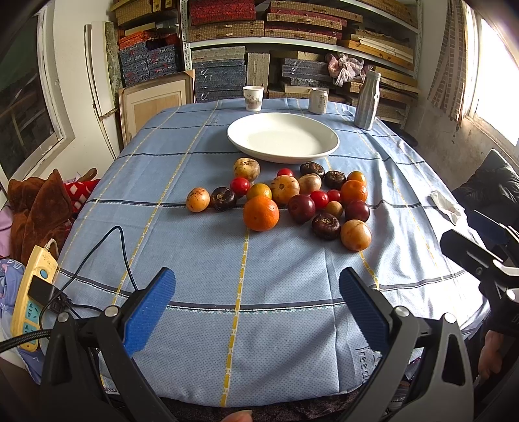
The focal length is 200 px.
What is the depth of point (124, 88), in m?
1.090
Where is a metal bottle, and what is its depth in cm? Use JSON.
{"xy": [370, 91], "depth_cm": 46.8}
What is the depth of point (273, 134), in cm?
47.3
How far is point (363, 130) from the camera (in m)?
0.549
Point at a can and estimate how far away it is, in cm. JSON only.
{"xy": [318, 103], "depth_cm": 58.9}
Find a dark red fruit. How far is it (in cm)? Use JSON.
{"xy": [301, 207], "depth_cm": 26.7}
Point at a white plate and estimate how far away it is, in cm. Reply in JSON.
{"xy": [287, 138], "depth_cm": 45.9}
